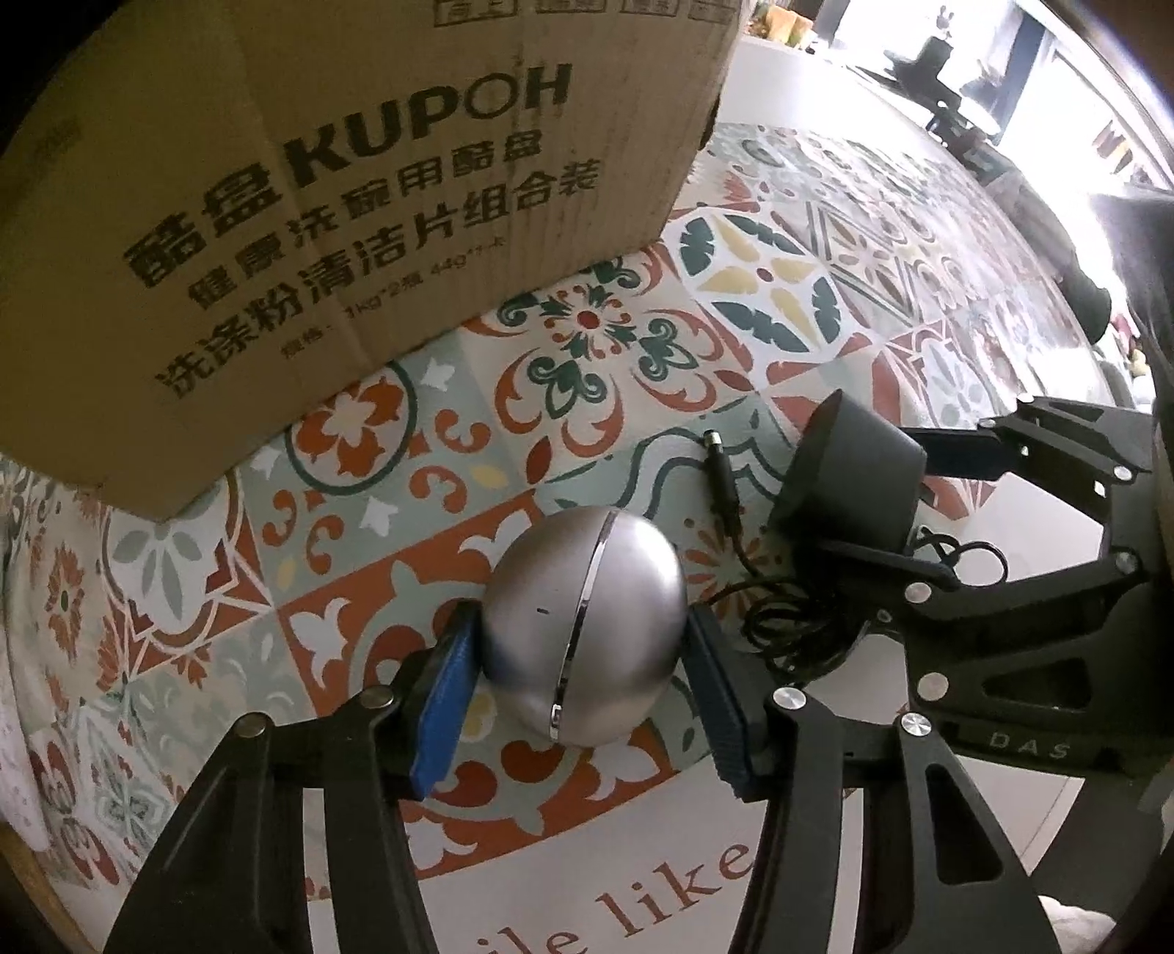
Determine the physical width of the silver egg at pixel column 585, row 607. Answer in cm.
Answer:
4.9
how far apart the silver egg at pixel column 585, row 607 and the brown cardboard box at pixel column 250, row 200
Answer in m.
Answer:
0.114
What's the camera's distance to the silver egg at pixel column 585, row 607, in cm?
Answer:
10.0
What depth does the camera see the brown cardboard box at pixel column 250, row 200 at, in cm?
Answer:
5.5
